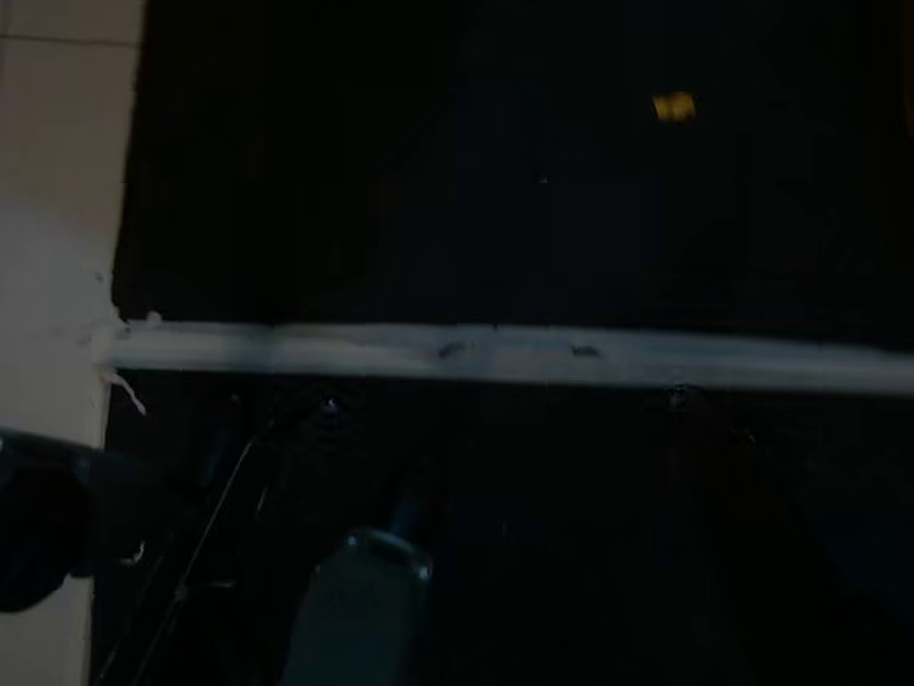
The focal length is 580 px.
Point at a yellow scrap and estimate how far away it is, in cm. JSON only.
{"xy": [673, 105], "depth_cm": 66.1}
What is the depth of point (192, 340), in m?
0.66
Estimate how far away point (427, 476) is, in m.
0.52
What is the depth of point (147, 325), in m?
0.66
